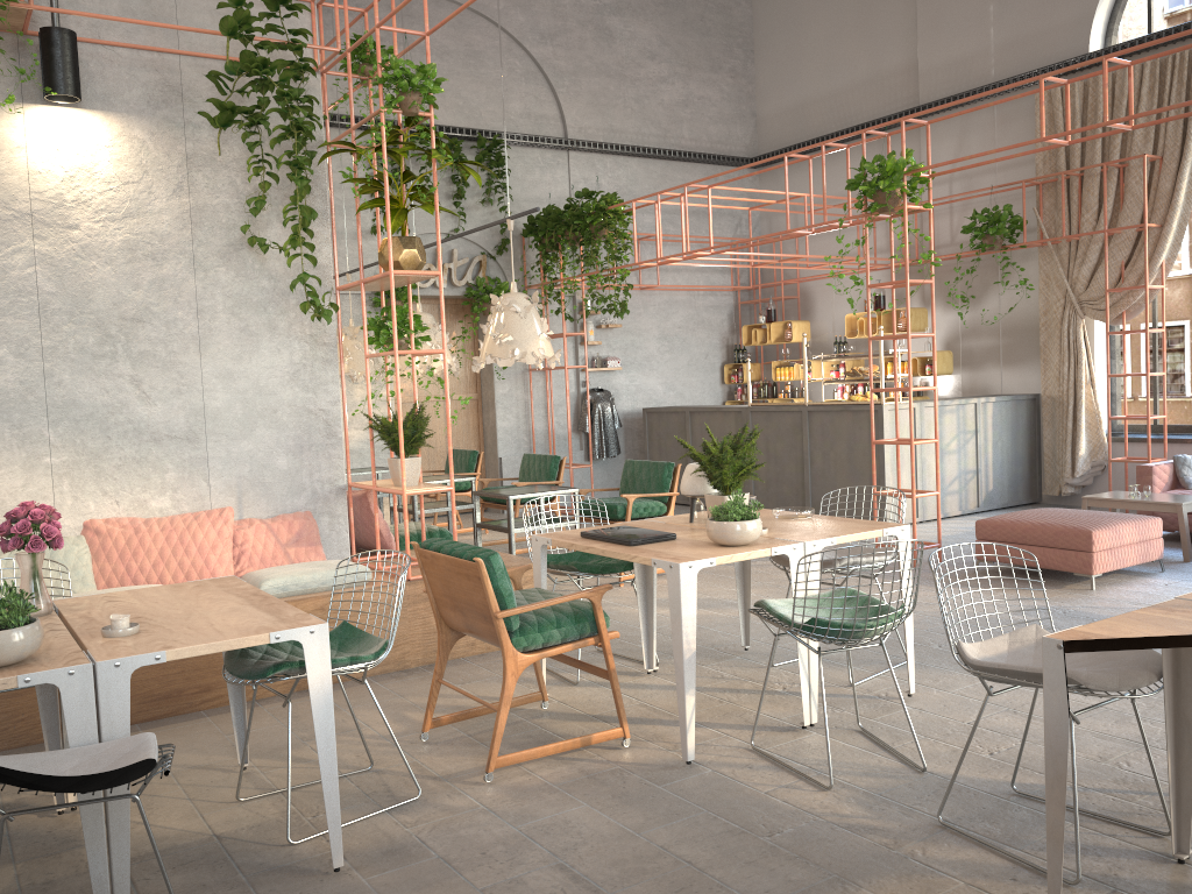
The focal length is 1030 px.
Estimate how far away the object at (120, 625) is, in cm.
333.6
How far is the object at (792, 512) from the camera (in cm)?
531.1
